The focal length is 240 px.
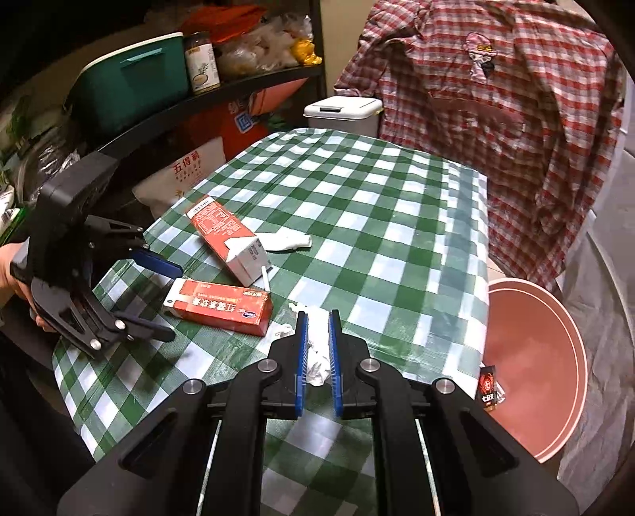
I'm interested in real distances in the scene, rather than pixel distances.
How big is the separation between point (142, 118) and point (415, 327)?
535mm

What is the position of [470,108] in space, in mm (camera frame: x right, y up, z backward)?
(417, 414, -471)

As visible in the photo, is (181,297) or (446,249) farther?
(446,249)

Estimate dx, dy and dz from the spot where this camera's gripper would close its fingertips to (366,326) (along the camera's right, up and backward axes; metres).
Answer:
(0.042, -0.021, -0.075)

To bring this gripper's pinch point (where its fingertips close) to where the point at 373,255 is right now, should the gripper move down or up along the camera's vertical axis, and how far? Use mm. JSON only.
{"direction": "up", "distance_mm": 42}

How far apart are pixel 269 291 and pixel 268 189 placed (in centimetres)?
19.3

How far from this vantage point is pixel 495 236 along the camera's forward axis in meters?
0.584

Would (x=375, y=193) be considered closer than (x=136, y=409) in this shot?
No

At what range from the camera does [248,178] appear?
39.4cm

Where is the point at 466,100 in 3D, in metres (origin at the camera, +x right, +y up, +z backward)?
(0.409, 0.439, -0.468)

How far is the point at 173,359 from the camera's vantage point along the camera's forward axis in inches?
7.40

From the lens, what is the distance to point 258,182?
38.0 centimetres

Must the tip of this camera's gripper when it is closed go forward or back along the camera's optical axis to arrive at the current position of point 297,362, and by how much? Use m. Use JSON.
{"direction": "back", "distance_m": 0.050}

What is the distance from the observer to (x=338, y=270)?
24.9 centimetres

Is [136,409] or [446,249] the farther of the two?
[446,249]

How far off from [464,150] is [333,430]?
0.759 meters

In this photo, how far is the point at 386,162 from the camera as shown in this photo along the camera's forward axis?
1.323 ft

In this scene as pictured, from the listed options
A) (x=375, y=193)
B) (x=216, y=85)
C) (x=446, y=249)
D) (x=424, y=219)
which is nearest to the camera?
(x=446, y=249)

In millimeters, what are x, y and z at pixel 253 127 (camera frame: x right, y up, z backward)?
(-186, 386, -618)

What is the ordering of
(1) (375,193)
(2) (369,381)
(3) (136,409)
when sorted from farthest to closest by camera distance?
(1) (375,193)
(3) (136,409)
(2) (369,381)

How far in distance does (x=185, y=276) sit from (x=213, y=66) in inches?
17.87

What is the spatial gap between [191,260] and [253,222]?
95 mm

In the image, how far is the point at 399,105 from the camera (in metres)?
0.651

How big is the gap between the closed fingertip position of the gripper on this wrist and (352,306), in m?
0.095

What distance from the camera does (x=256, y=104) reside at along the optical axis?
55.5cm

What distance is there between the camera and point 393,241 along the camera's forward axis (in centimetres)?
27.0

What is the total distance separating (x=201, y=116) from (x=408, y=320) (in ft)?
1.992
